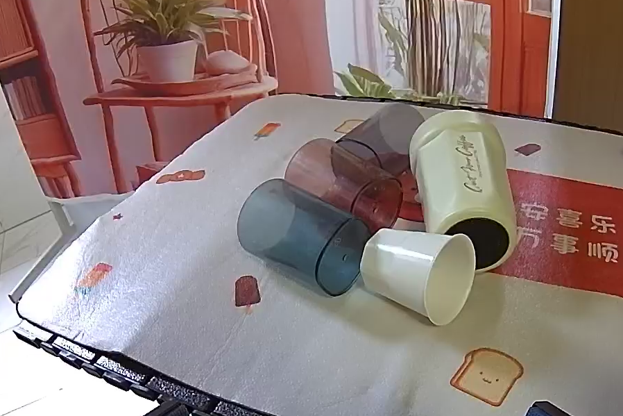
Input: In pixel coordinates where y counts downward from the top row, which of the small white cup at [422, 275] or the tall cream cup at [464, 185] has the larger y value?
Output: The small white cup.
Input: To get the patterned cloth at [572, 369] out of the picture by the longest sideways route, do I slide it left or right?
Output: Left.
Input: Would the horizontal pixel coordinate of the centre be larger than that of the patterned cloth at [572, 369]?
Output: No.
